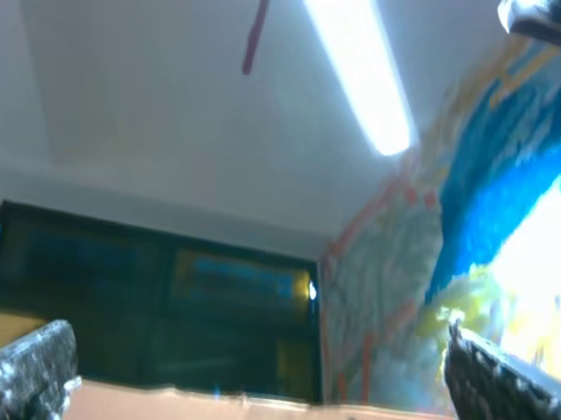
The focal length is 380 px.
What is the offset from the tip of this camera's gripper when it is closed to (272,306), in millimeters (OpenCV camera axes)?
(-55, 687, 2748)

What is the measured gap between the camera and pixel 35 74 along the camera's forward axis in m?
1.821

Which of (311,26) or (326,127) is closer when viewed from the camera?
(311,26)

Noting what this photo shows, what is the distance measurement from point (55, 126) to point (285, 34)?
55.17 inches

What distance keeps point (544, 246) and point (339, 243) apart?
66.48 inches

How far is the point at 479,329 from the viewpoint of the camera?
54.86 inches

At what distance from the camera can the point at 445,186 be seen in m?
1.798

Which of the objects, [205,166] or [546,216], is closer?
[546,216]

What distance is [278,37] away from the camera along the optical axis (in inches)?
65.04

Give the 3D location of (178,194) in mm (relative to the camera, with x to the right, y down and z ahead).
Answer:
(-688, -106, 2530)

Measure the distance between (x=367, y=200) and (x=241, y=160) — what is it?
2.874 feet

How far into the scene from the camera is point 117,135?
213.6 cm

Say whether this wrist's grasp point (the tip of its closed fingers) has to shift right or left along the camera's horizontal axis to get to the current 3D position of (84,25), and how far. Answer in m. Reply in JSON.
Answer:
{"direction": "left", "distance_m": 0.854}

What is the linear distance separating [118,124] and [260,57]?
896 millimetres

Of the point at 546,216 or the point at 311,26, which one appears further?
the point at 311,26

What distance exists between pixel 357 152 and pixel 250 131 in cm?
61.7

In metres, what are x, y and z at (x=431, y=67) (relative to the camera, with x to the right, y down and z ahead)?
(0.700, -0.665, 1.780)

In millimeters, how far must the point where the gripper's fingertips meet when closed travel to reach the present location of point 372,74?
1489

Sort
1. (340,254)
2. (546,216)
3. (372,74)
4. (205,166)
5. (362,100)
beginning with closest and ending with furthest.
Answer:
1. (546,216)
2. (372,74)
3. (362,100)
4. (205,166)
5. (340,254)

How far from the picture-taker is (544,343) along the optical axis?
45.06 inches

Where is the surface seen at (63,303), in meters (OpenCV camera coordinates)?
(-1.404, 0.608, 2.391)

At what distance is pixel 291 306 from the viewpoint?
289.1 centimetres

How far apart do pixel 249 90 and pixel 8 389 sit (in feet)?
6.262

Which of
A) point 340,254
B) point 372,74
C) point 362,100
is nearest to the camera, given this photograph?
point 372,74

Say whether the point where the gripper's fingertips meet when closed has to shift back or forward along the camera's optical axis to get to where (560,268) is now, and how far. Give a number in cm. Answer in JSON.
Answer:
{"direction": "forward", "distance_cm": 106.2}

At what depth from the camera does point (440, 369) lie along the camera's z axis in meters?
1.544

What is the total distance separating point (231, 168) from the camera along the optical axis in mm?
2319
